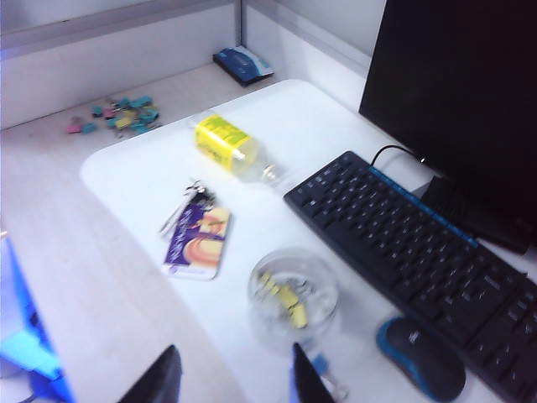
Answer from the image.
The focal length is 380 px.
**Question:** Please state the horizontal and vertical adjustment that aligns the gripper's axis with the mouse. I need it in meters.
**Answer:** right by 0.159, down by 0.260

